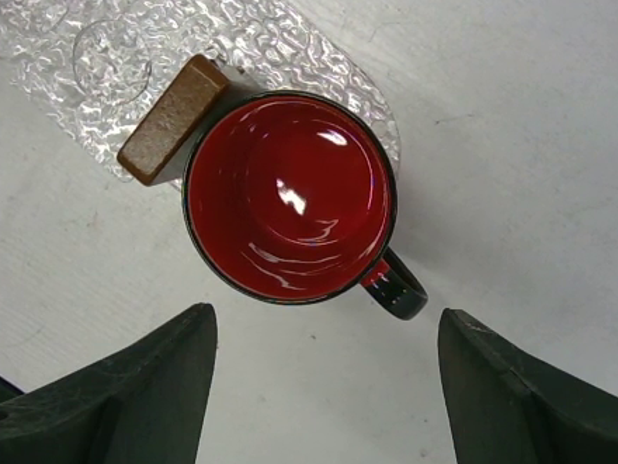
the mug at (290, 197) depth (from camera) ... 30.8 centimetres
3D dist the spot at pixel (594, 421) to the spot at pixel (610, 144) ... 26.3 centimetres
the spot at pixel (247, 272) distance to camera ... 24.7 centimetres
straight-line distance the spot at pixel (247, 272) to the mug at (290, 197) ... 7.3 centimetres
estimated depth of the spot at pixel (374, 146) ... 22.0 centimetres
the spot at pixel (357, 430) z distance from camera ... 33.9 centimetres
